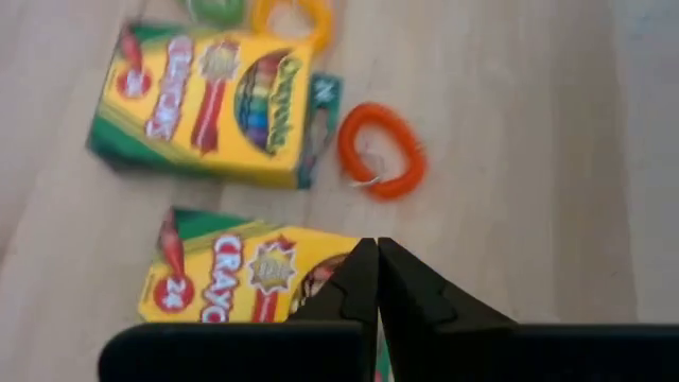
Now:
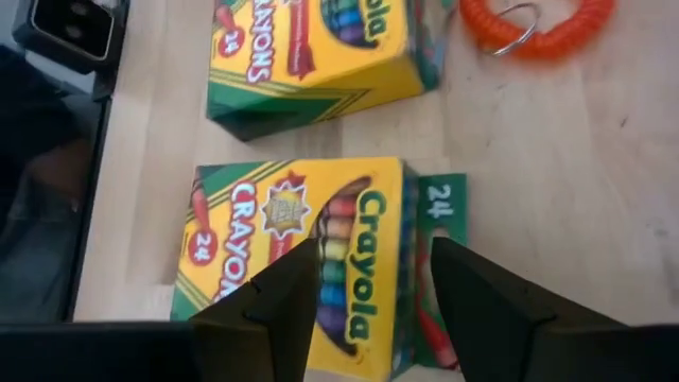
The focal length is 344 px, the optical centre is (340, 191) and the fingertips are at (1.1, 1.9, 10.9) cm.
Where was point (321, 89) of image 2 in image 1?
[219, 170]
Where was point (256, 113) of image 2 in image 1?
[145, 164]
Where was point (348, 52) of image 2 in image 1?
[250, 149]
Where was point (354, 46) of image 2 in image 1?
[256, 146]
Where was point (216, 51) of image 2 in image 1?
[114, 84]
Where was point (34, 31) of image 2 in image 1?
out of view
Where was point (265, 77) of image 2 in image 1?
[165, 138]
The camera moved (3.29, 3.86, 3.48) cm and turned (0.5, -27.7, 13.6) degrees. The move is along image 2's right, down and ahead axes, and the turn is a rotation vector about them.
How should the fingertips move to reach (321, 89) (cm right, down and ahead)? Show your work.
Same point in image 1: (219, 170)
Lens distortion: small
With the camera's turn undone = (219, 170) rotated by (-0.5, 27.7, -13.6) degrees = (388, 182)
Disparity in y = 182 - 89 = 93 px
Pixels from centre = 182 - 191 = -9 px
Depth = (focal length * move down - pixels from centre * move ahead) / disparity = (344 * 3.86 - (-9) * 3.48) / 93 = (1327.84 - (-31.32)) / 93 = 1359.16 / 93 = 14.6 cm
Right of the camera = (x - centre x) * depth / focal length = (321 - 340) * 14.6 / 344 = -0.8 cm
Down from the camera = (y - centre y) * depth / focal length = (89 - 191) * 14.6 / 344 = -4.3 cm
Offset = (right, down, depth) - fingertips = (-0.8, -4.3, 14.6) - (1.1, 1.9, 10.9) = (-1.9, -6.2, 3.7) cm
Between the fingers? no
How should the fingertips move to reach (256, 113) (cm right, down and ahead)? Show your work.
Same point in image 1: (145, 164)
Lens distortion: small
With the camera's turn undone = (145, 164) rotated by (-0.5, 27.7, -13.6) degrees = (327, 193)
Disparity in y = 193 - 113 = 80 px
Pixels from centre = 193 - 191 = 2 px
Depth = (focal length * move down - pixels from centre * move ahead) / disparity = (344 * 3.86 - 2 * 3.48) / 80 = (1327.84 - 6.96) / 80 = 1320.88 / 80 = 16.5 cm
Right of the camera = (x - centre x) * depth / focal length = (256 - 340) * 16.5 / 344 = -4.0 cm
Down from the camera = (y - centre y) * depth / focal length = (113 - 191) * 16.5 / 344 = -3.7 cm
Offset = (right, down, depth) - fingertips = (-4.0, -3.7, 16.5) - (1.1, 1.9, 10.9) = (-5.1, -5.6, 5.6) cm
Between the fingers? no
